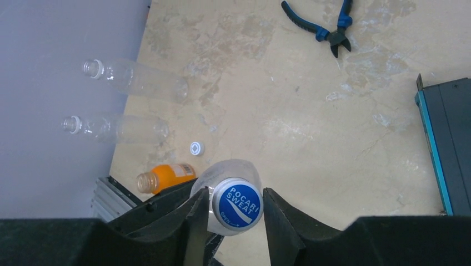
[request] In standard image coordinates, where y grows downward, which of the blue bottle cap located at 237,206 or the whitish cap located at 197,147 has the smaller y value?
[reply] the whitish cap
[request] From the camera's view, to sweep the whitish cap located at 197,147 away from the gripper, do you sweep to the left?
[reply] yes
